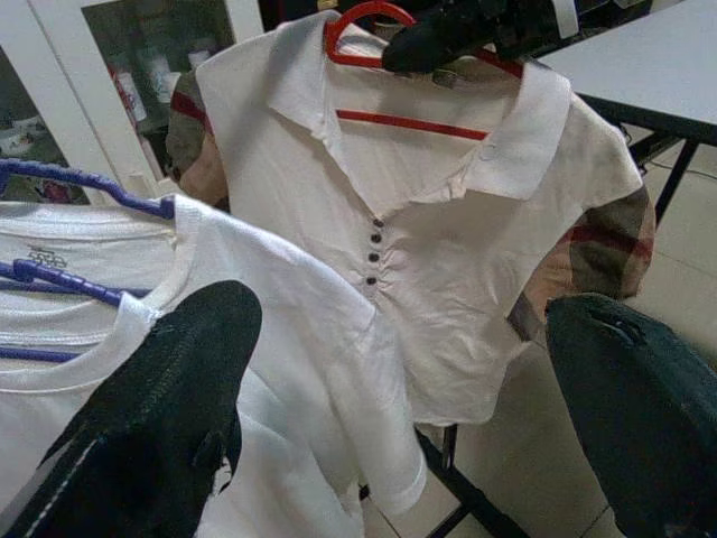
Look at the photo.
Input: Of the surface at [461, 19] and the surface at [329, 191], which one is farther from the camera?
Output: the surface at [329, 191]
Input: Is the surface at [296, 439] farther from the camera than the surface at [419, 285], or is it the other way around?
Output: the surface at [419, 285]
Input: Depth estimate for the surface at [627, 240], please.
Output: 35.6 cm
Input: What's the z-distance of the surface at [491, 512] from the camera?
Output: 84.9 cm
